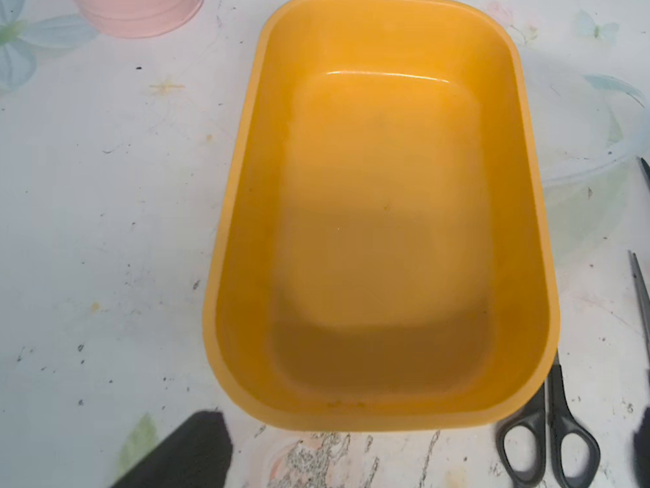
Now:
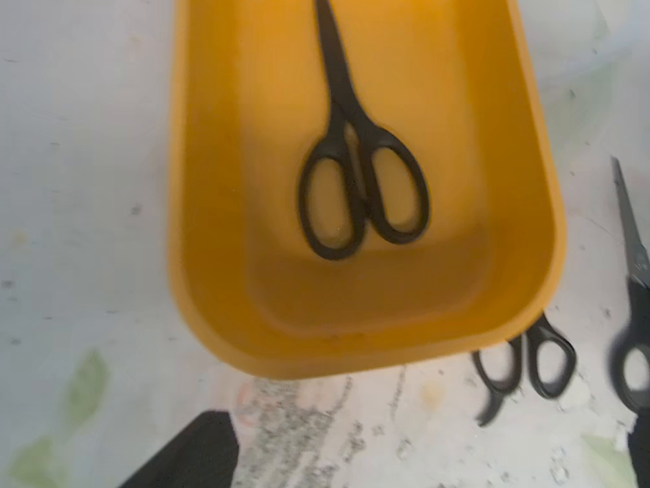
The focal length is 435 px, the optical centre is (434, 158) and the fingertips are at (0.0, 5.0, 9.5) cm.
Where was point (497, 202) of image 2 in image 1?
[502, 289]
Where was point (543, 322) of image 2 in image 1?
[565, 412]
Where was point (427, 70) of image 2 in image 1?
[451, 162]
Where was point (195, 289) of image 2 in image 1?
[223, 344]
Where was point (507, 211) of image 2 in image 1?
[511, 298]
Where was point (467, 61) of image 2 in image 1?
[488, 157]
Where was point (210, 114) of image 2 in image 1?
[257, 192]
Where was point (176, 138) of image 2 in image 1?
[227, 214]
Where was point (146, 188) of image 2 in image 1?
[204, 264]
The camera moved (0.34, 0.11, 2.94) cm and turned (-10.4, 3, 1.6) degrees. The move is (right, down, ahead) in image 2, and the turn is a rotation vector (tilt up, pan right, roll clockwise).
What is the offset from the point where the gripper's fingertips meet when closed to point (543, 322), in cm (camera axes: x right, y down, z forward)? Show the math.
Match in image 1: (565, 412)
Lens distortion: small, but non-square pixels can throw off triangulation
Estimated depth ≈ 24.1 cm
Right of the camera ≈ 6.0 cm
Down from the camera ≈ 8.5 cm
From the fingertips = (right, down, depth) - fingertips = (6.0, 8.5, 24.1) - (0.0, 5.0, 9.5) = (6.0, 3.5, 14.6) cm
Is that point where the fingertips would close? no
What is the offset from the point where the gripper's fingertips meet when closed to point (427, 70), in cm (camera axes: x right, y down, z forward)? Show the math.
Match in image 1: (451, 162)
Lens distortion: small, but non-square pixels can throw off triangulation
Estimated depth ≈ 27.7 cm
Right of the camera ≈ -0.4 cm
Down from the camera ≈ -5.3 cm
From the fingertips = (right, down, depth) - fingertips = (-0.4, -5.3, 27.7) - (0.0, 5.0, 9.5) = (-0.4, -10.3, 18.2) cm
Is that point where the fingertips would close? no
